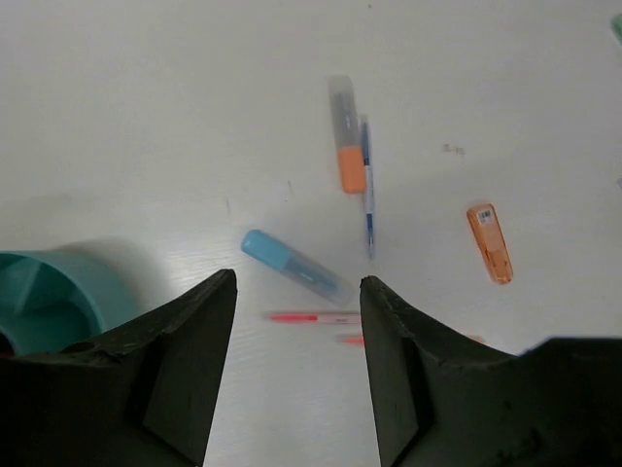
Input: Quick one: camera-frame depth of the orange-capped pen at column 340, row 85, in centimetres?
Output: 39.0 cm.
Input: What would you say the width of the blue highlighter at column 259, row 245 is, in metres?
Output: 0.025 m.
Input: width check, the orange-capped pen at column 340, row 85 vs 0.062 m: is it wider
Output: No.
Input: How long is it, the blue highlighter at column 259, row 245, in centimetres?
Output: 12.0 cm.
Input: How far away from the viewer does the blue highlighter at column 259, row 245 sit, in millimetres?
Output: 362 mm.
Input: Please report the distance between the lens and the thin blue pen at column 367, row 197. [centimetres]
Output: 38.5 cm.
